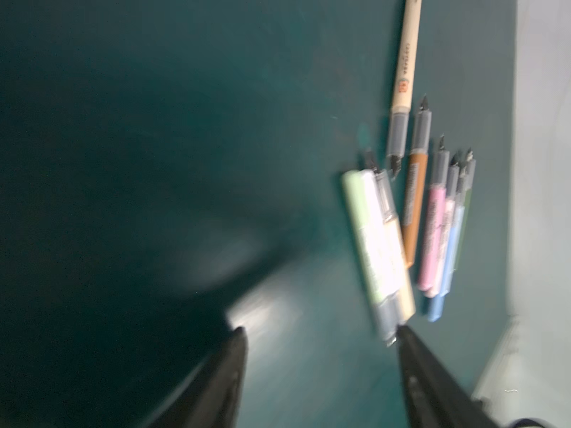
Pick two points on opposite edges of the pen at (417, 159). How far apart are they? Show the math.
Actual size ≈ 12.4 cm
Endpoints: (406, 266), (425, 96)
Size in pixels = √((425 − 406)² + (266 − 96)²) = 171 px
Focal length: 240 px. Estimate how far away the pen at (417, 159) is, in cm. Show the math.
Distance = focal length × actual size / size in pixels = 240 × 12.4 / 171 = 17.4 cm
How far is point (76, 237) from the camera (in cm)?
6.9
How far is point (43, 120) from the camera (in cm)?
6.4
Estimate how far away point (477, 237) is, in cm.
29.9
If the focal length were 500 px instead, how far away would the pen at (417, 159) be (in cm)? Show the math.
Distance = focal length × actual size / size in pixels = 500 × 12.4 / 171 = 36.3 cm
